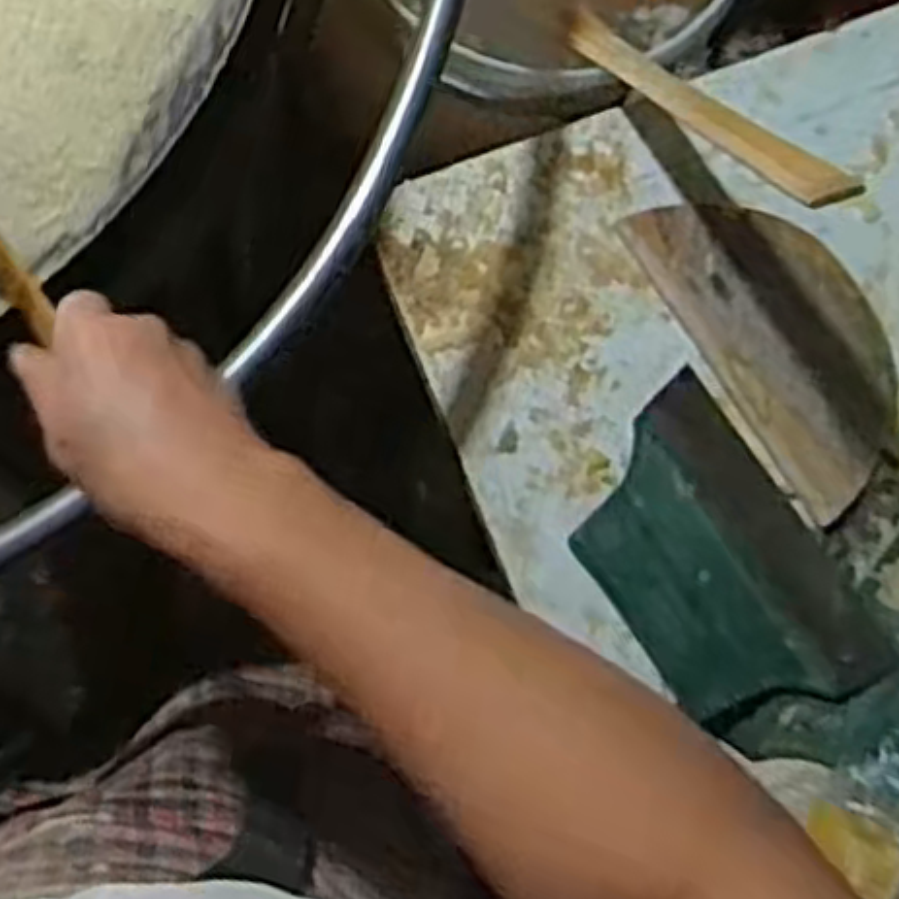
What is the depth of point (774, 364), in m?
0.745
